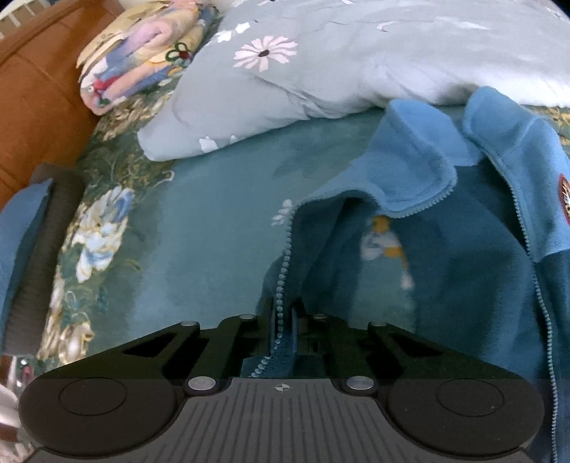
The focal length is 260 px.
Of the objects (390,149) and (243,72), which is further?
(243,72)

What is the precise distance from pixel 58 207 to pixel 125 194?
0.208m

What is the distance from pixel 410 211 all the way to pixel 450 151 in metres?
0.095

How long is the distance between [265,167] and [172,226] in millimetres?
144

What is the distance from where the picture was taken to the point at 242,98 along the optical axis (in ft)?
1.038

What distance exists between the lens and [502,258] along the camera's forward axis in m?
0.142

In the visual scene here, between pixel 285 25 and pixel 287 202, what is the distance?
0.433m

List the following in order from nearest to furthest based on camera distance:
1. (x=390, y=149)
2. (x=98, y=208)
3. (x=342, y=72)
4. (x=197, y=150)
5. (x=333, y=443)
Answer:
(x=333, y=443) < (x=390, y=149) < (x=342, y=72) < (x=197, y=150) < (x=98, y=208)

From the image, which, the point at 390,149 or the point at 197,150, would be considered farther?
the point at 197,150

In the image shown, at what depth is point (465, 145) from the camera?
0.211m

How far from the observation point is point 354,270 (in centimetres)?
22.6

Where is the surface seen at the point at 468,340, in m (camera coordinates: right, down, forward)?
(0.126, 0.065, 0.139)

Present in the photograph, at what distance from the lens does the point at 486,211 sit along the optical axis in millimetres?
161

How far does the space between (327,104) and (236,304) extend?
251 millimetres

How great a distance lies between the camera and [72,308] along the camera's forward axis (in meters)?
0.352

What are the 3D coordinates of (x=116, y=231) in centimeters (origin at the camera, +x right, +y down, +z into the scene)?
(-27.5, -2.1, 38.3)

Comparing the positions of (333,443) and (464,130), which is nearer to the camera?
(333,443)

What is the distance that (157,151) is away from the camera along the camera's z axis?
1.162 ft

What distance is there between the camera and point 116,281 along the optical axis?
33.2 cm

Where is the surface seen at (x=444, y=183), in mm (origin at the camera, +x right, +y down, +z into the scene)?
(118, -44, 165)

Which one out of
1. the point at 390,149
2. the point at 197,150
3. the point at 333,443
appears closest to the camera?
the point at 333,443

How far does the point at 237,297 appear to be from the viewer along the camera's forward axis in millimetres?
255

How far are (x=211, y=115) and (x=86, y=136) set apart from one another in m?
0.705
